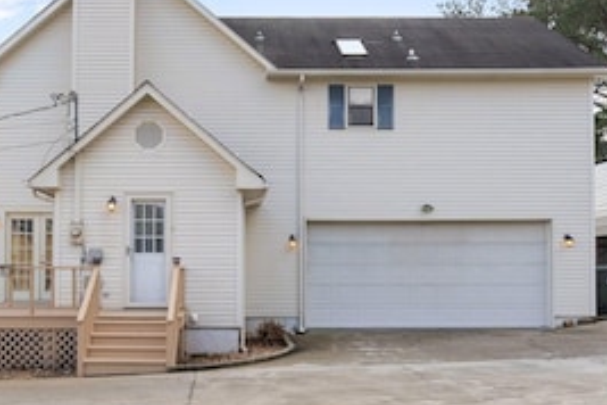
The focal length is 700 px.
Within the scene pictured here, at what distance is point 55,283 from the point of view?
481 inches

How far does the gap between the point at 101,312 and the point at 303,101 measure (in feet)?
22.9

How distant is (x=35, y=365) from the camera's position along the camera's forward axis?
1099 cm

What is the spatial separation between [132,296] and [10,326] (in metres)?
2.35

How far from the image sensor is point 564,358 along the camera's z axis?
11620 millimetres

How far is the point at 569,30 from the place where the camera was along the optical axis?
29135 mm

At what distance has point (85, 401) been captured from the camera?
8.21m

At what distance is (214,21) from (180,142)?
4028mm

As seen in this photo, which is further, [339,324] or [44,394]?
[339,324]

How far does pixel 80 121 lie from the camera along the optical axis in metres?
14.2

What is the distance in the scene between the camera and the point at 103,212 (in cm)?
1262

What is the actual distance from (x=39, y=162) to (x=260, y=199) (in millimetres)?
4834

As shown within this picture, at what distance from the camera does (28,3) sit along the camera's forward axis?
19.3 m

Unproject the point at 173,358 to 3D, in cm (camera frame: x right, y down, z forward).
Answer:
(-212, 254, 1102)

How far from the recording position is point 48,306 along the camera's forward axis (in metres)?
12.6

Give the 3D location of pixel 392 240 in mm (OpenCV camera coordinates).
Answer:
(1967, 925, 16391)

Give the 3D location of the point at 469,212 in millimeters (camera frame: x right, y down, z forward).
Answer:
(3669, 308, 16367)

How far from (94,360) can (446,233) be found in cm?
893

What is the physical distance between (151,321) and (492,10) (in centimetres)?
2512
